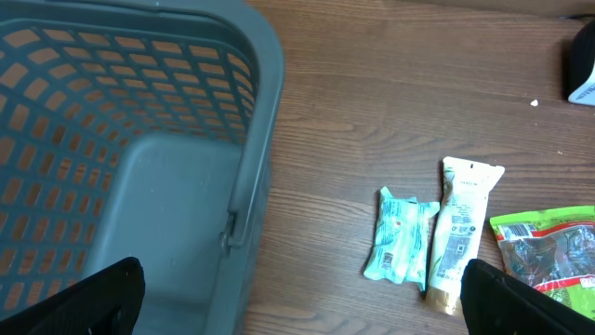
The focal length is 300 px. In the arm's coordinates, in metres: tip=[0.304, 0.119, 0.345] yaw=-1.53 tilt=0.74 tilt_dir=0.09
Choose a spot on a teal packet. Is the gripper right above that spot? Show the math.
Teal packet: at (400, 251)
Going straight down, the gripper lands at: (308, 260)
Offset right in the image ≈ 0.123 m
Offset up in the image ≈ 0.012 m
Image right, in the arm's axes = (cos(yaw), sin(yaw)) = (cos(-1.53), sin(-1.53)) = (0.041, -0.999)
Image up, in the arm's axes = (-sin(yaw), cos(yaw)) = (0.999, 0.041)
Move = offset right * image right + offset up * image up = 0.123 * (0.041, -0.999) + 0.012 * (0.999, 0.041) = (0.017, -0.122) m
New position = tip + move = (0.304, 0.119) + (0.017, -0.122) = (0.321, -0.003) m
Length of the move = sqrt(0.017^2 + (-0.122)^2) = 0.123 m
Lined up (within 0.02 m)? 0.123 >= 0.02, so no
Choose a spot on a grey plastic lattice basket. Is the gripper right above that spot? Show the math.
Grey plastic lattice basket: at (141, 80)
Going straight down, the gripper lands at: (308, 260)
Offset right in the image ≈ -0.176 m
Offset up in the image ≈ 0.184 m
Image right, in the arm's axes = (cos(yaw), sin(yaw)) = (cos(-1.53), sin(-1.53)) = (0.041, -0.999)
Image up, in the arm's axes = (-sin(yaw), cos(yaw)) = (0.999, 0.041)
Move = offset right * image right + offset up * image up = -0.176 * (0.041, -0.999) + 0.184 * (0.999, 0.041) = (0.177, 0.183) m
New position = tip + move = (0.304, 0.119) + (0.177, 0.183) = (0.481, 0.302) m
Length of the move = sqrt(0.177^2 + 0.183^2) = 0.255 m
Lined up (within 0.02 m)? 0.255 >= 0.02, so no
